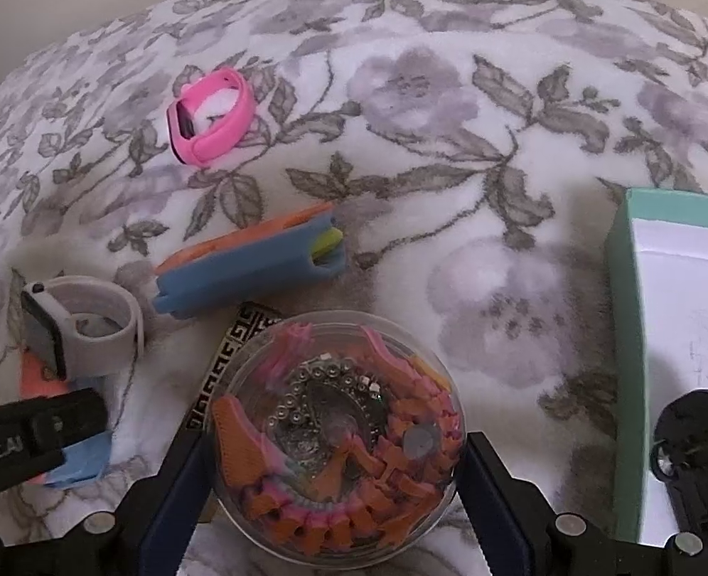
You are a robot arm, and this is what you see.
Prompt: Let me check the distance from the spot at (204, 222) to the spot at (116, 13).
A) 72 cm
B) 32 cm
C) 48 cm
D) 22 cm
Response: C

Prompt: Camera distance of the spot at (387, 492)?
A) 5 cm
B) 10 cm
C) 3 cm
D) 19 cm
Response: B

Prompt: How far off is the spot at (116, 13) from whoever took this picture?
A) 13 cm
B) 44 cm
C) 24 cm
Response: B

